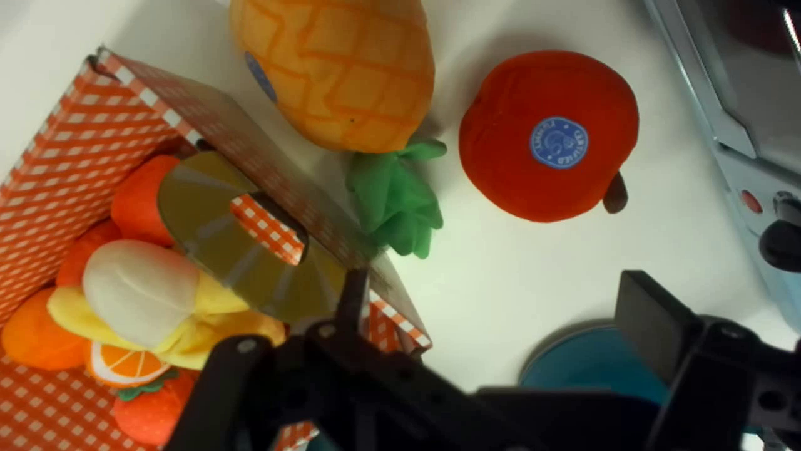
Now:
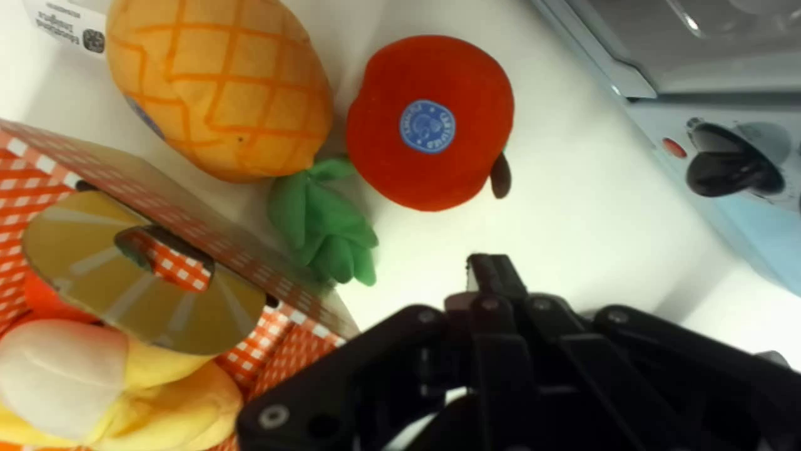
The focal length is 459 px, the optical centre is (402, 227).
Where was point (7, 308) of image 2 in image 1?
[88, 214]
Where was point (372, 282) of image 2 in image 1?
[424, 256]
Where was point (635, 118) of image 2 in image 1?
[720, 161]
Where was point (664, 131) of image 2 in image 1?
[747, 185]
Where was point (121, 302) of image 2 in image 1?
[236, 269]
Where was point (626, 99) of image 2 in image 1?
[719, 144]
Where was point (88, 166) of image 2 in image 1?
[202, 119]
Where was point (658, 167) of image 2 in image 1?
[723, 205]
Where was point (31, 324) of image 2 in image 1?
[121, 243]
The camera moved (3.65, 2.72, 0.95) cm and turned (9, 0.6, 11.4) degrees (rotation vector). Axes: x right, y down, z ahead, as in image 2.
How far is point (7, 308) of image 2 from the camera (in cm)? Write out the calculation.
In image 1: (88, 214)
Lens distortion: small
Without the rotation = (88, 214) rotated by (-9, -0.6, -11.4) degrees = (86, 351)
Shift in x = 86 - 7 = 79 px
Pixels from centre = 86 - 402 = -316 px
Depth = (focal length * move right - pixels from centre * move ahead) / shift = (459 * 3.65 - (-316) * 0.95) / 79 = (1675.35 - (-300.2)) / 79 = 1975.55 / 79 = 25.0 cm
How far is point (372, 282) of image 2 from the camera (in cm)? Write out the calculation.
In image 1: (424, 256)
Lens distortion: small
Without the rotation = (424, 256) rotated by (-9, -0.6, -11.4) degrees = (432, 325)
Shift in x = 432 - 372 = 60 px
Pixels from centre = 432 - 402 = 30 px
Depth = (focal length * move right - pixels from centre * move ahead) / shift = (459 * 3.65 - 30 * 0.95) / 60 = (1675.35 - 28.5) / 60 = 1646.85 / 60 = 27.4 cm
